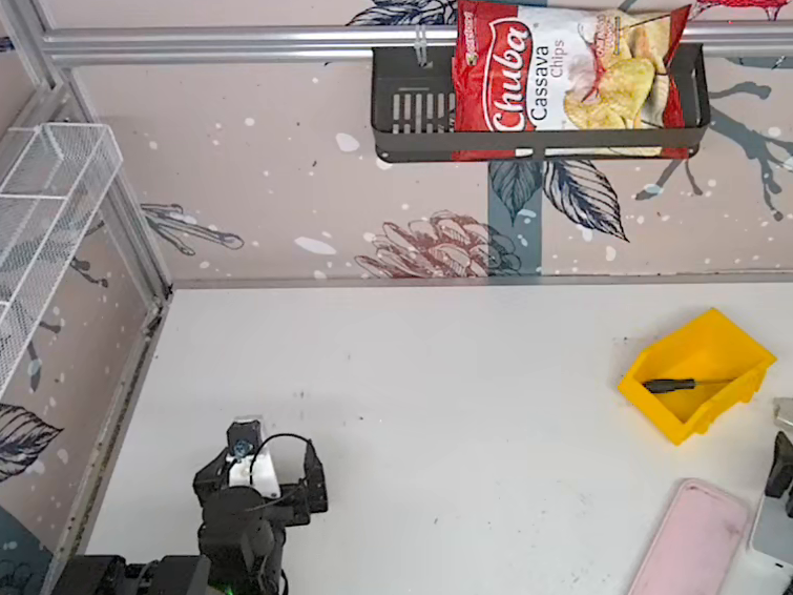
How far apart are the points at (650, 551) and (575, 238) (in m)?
0.526
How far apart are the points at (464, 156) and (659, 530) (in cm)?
51.2
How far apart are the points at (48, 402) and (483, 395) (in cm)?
57.4
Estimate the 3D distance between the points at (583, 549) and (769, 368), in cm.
35.5
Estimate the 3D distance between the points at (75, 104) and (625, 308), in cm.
85.3
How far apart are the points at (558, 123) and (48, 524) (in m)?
0.820
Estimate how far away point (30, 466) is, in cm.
95.0
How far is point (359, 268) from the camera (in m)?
1.257
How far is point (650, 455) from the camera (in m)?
1.025
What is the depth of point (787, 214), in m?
1.192
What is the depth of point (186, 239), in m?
1.210
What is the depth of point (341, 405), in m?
1.120
